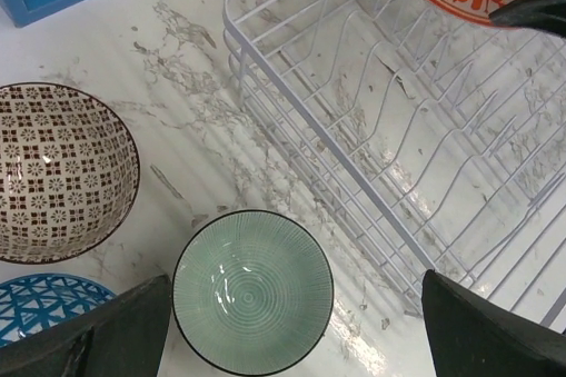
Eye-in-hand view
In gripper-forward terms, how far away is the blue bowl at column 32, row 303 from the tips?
Around 2.5 in to go.
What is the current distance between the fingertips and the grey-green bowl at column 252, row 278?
The grey-green bowl at column 252, row 278 is 7.9 in away.
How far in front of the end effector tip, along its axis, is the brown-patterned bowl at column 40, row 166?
The brown-patterned bowl at column 40, row 166 is 6.0 in ahead.
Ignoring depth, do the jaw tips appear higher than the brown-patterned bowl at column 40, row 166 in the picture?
No.
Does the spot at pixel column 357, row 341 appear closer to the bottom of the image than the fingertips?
Yes.
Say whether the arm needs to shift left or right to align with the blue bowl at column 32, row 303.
For the blue bowl at column 32, row 303, it's left.
